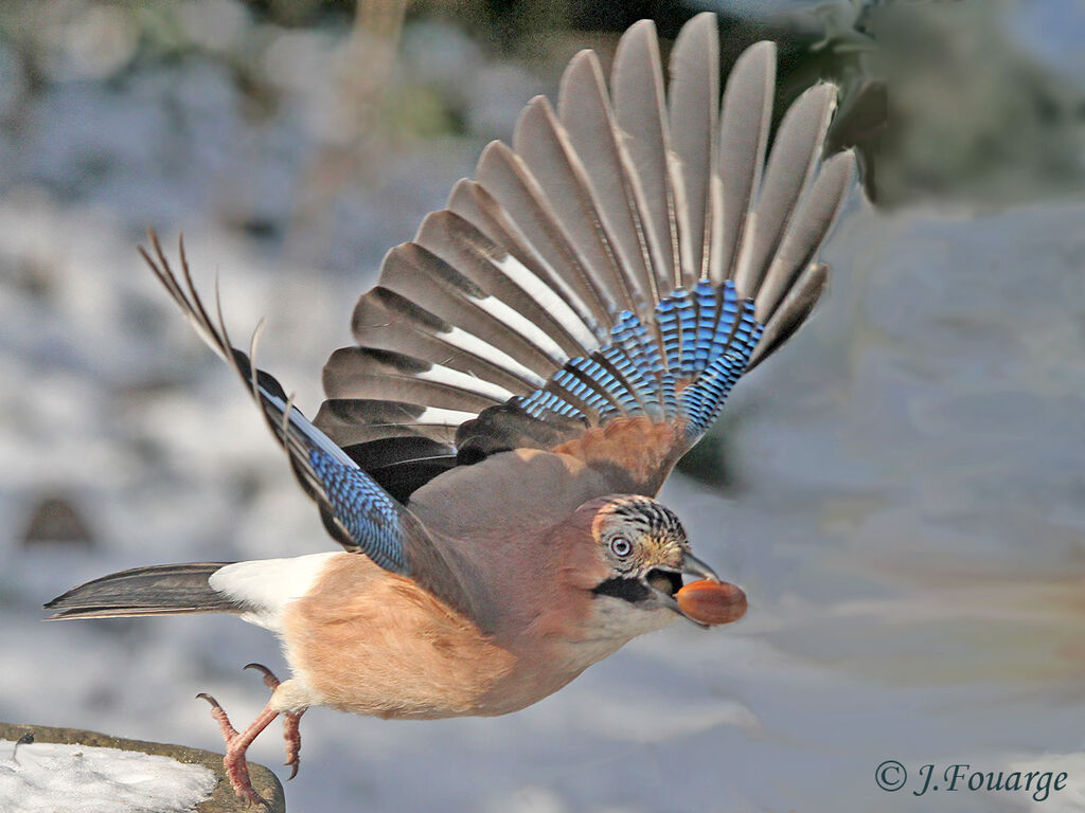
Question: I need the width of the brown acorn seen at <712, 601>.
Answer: 1.4 centimeters

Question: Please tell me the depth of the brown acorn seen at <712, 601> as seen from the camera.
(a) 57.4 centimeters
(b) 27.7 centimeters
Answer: (a)

